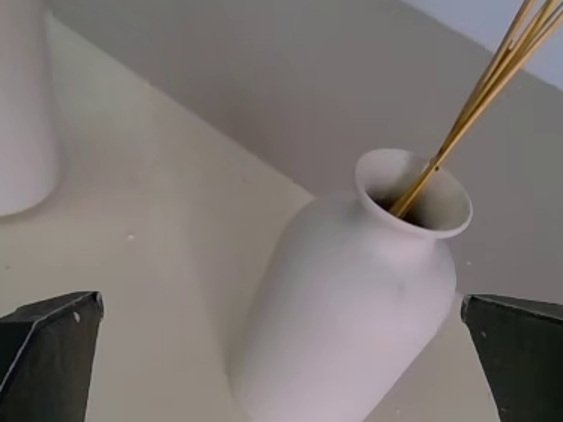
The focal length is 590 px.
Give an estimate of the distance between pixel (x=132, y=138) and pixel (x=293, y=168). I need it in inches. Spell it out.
five inches
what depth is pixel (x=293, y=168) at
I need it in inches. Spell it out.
eighteen inches
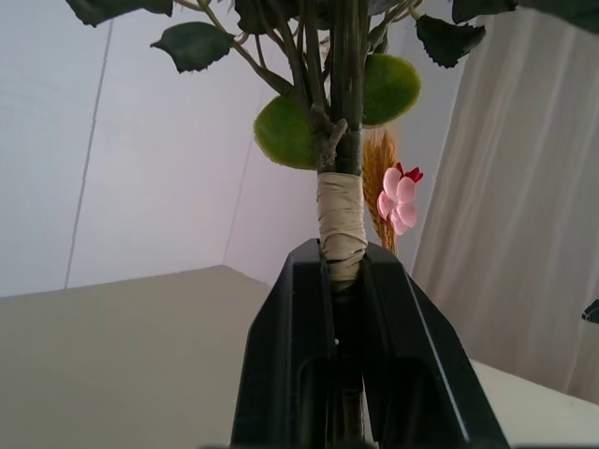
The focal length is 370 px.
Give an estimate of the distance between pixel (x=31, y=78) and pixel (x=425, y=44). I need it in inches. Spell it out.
twenty-two inches
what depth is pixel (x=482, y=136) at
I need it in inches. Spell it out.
fifty-two inches
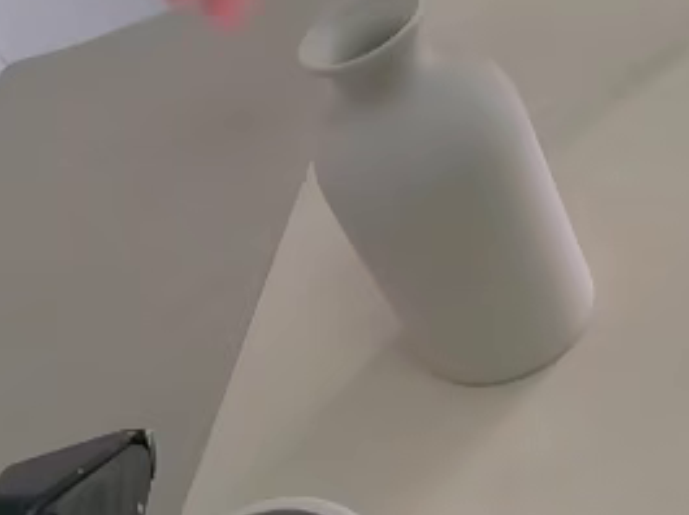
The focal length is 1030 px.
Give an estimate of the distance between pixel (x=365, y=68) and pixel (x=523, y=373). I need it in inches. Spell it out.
five inches
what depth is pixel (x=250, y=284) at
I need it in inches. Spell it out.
twenty-one inches
